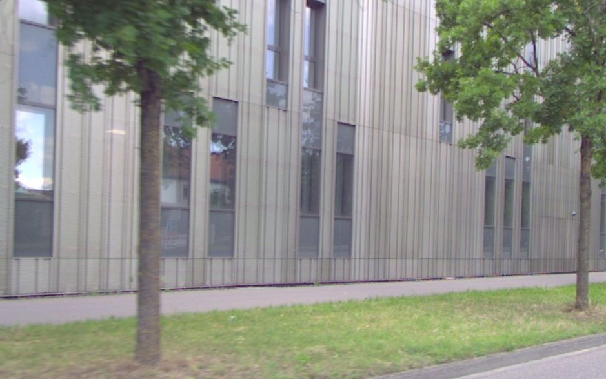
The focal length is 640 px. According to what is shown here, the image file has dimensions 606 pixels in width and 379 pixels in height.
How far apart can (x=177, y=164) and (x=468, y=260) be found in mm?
11727

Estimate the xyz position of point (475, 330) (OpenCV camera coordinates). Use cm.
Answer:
(265, 209, 988)

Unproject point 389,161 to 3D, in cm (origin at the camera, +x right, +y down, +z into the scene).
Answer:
(258, -79, 1949)

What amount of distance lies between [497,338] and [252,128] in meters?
8.86

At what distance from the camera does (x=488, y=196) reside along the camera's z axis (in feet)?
78.0

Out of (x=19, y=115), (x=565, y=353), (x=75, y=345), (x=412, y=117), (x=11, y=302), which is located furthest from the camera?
(x=412, y=117)

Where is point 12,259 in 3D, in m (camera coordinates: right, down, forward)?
(-5.50, 1.28, 11.84)

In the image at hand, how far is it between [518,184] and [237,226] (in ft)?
43.7

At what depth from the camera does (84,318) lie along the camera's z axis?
9.26 metres

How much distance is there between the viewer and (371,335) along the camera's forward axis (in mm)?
9028

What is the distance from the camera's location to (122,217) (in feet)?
44.1

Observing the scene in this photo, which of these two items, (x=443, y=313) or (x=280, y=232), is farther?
(x=280, y=232)

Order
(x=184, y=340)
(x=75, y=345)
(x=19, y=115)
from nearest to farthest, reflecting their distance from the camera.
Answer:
(x=75, y=345)
(x=184, y=340)
(x=19, y=115)

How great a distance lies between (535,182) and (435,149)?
655 centimetres

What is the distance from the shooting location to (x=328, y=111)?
17.8 metres

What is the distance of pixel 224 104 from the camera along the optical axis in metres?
15.4

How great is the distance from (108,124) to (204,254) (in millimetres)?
3585

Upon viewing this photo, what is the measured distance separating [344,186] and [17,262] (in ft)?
31.2

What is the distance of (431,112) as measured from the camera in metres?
21.0

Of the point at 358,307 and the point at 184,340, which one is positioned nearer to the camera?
the point at 184,340

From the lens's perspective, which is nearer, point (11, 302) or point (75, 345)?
point (75, 345)

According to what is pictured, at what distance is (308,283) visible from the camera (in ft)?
55.7

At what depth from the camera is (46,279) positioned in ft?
40.3
